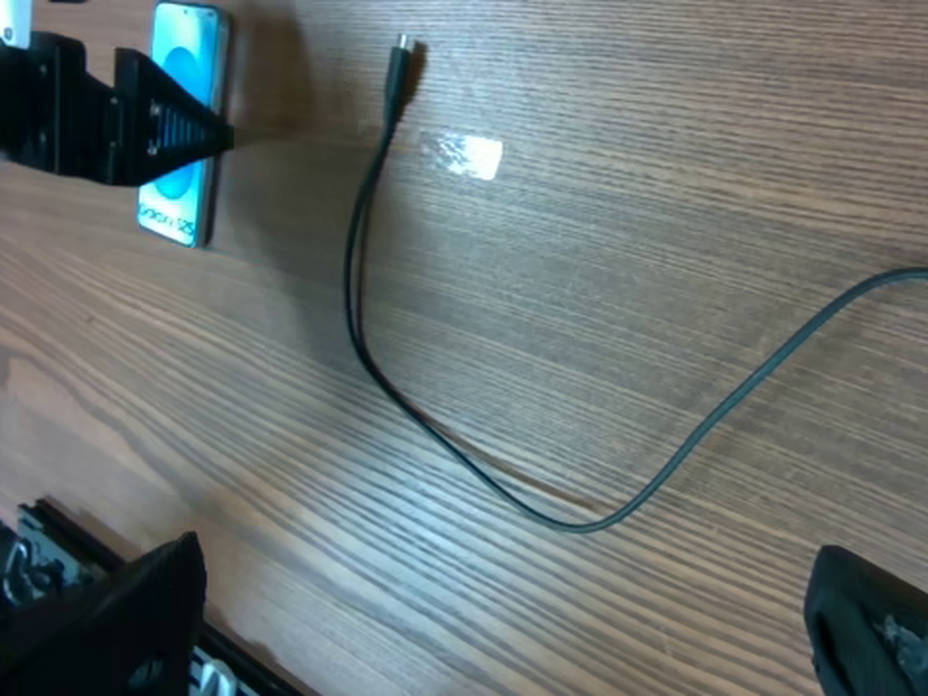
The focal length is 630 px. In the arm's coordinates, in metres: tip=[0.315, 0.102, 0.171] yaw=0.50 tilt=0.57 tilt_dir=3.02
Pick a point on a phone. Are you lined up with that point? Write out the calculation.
Phone: pixel (178, 45)
Going straight down, the gripper lands at: (716, 389)
Gap right in the image ≈ -0.324 m
Gap up in the image ≈ 0.187 m
Image right, in the arm's axes = (cos(yaw), sin(yaw)) = (cos(0.50), sin(0.50)) = (0.878, 0.479)
Image up, in the arm's axes = (-sin(yaw), cos(yaw)) = (-0.479, 0.878)
Move = gap right · image right + gap up · image up = -0.324 · (0.878, 0.479) + 0.187 · (-0.479, 0.878) = (-0.374, 0.009) m
New position = tip + move = (0.315, 0.102) + (-0.374, 0.009) = (-0.059, 0.111) m
Length of the move = √((-0.374)² + 0.009²) = 0.374 m
Lined up (within 0.02 m)? 0.374 ≥ 0.02, so no
